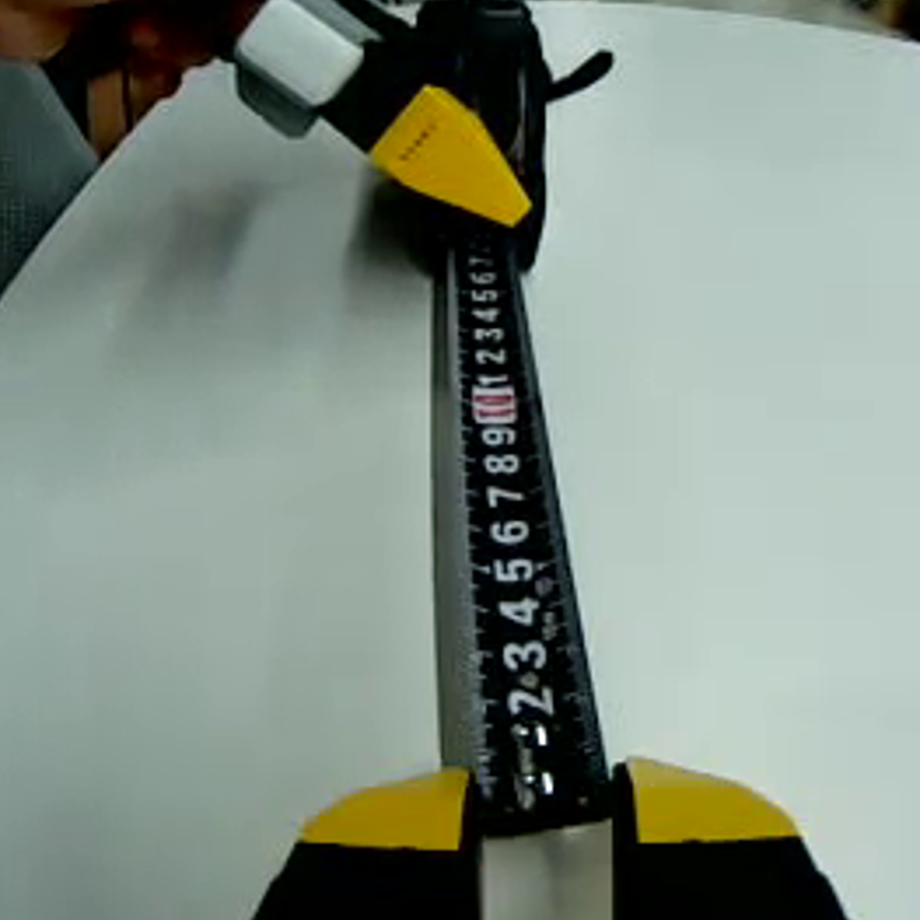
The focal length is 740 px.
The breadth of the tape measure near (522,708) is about 26 mm.
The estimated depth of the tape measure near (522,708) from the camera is 124 mm.
